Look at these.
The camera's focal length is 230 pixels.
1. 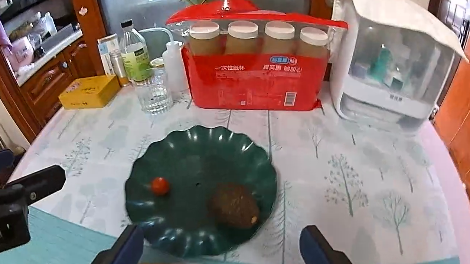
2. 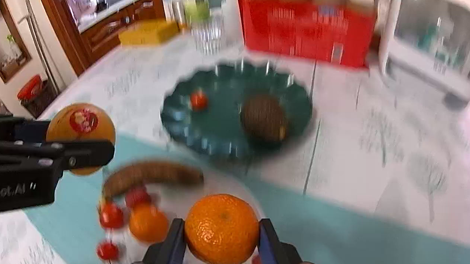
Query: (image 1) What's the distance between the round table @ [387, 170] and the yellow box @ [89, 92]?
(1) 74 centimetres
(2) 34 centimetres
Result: (1) 74 centimetres
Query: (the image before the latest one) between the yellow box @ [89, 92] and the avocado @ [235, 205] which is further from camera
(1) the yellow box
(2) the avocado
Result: (1) the yellow box
